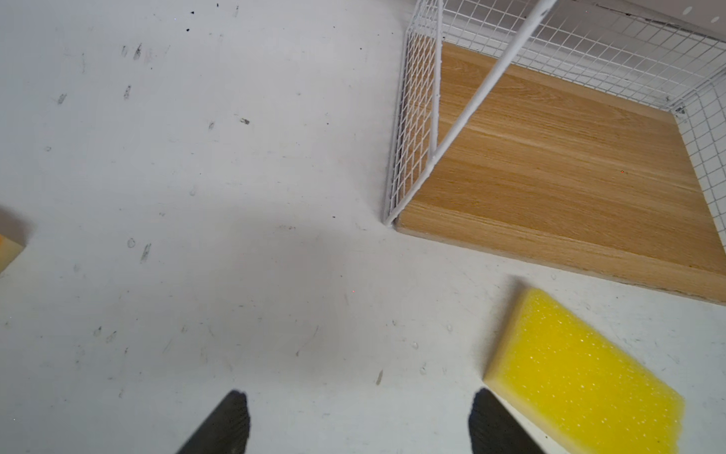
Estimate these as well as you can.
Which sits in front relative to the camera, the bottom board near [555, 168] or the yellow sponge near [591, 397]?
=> In this photo, of the bottom board near [555, 168] and the yellow sponge near [591, 397], the one closer to the camera is the yellow sponge.
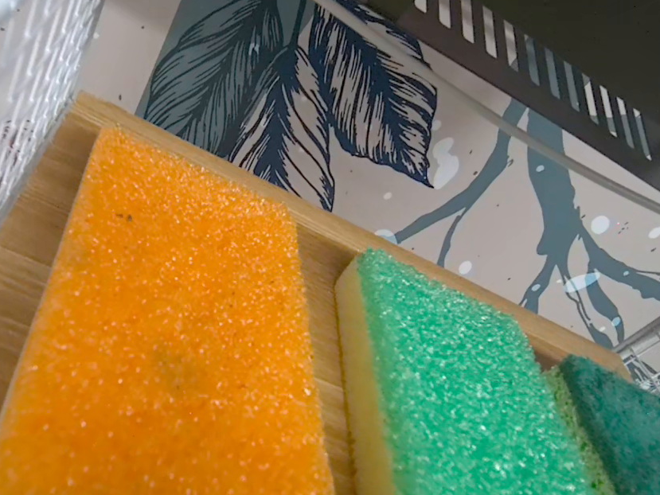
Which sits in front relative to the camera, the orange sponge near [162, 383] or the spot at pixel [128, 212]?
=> In this photo, of the orange sponge near [162, 383] and the spot at pixel [128, 212], the one closer to the camera is the orange sponge near [162, 383].
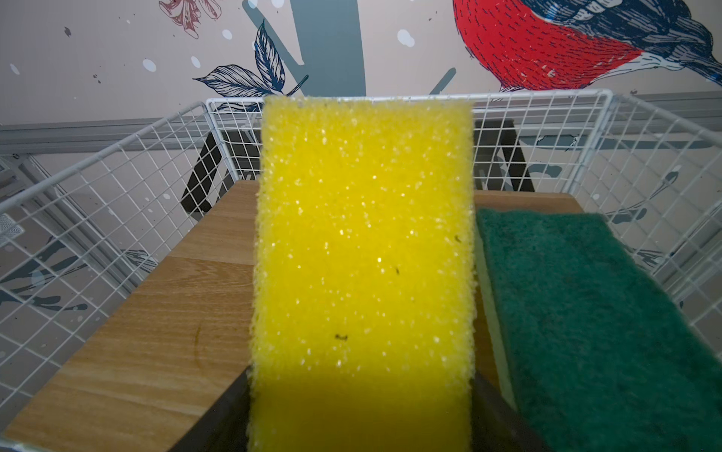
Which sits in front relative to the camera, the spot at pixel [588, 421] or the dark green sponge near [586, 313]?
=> In this photo, of the spot at pixel [588, 421] and the dark green sponge near [586, 313], the one closer to the camera is the spot at pixel [588, 421].
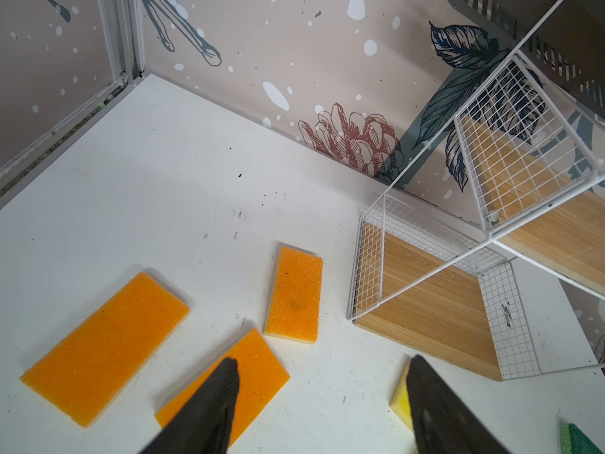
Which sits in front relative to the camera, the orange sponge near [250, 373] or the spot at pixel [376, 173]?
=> In this photo, of the orange sponge near [250, 373] and the spot at pixel [376, 173], the one closer to the camera is the orange sponge near [250, 373].
